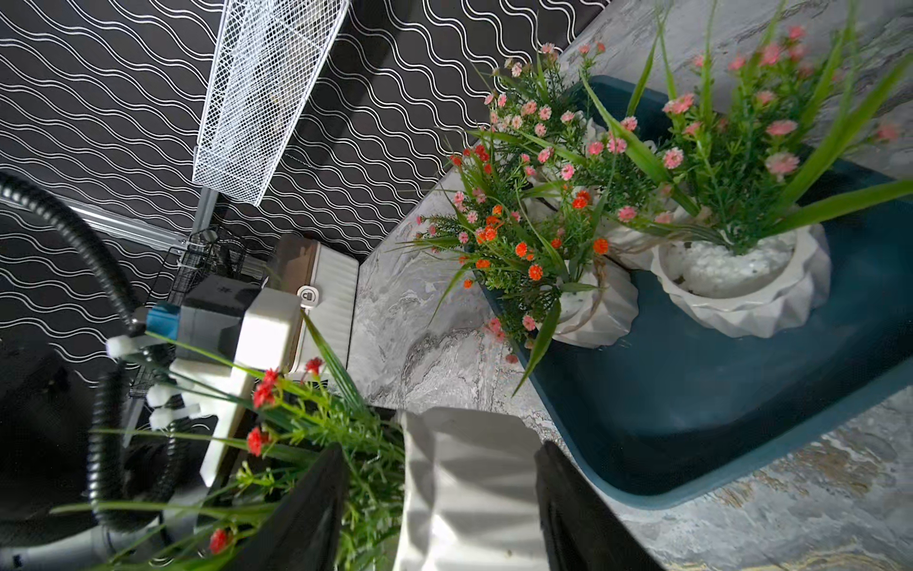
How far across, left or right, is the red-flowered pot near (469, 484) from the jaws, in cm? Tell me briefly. 1.1 centimetres to the right or so.
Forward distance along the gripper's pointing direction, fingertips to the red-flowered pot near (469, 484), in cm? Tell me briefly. Approximately 3.3 centimetres.
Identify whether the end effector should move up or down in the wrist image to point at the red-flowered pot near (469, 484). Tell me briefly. Move the hand down.
